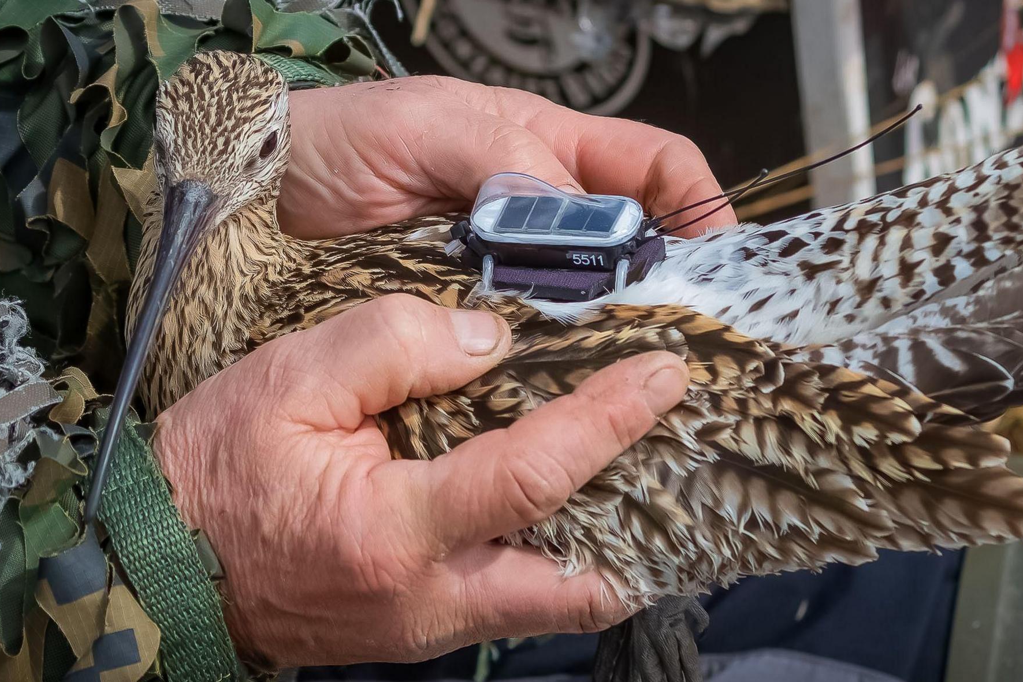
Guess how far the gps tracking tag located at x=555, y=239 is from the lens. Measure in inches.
18 inches

